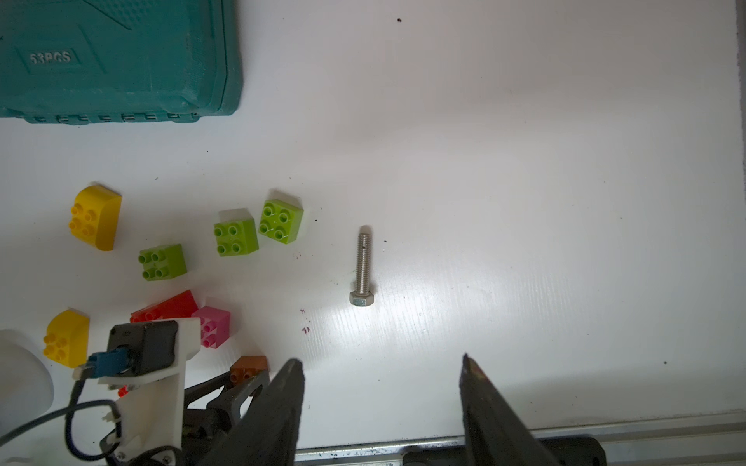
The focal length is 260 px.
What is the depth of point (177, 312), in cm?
27.4
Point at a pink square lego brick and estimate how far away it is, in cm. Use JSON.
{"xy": [213, 317], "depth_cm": 28.0}
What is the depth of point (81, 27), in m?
0.210
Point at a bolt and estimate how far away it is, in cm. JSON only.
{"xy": [361, 296], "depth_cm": 25.2}
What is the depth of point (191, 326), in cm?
20.3
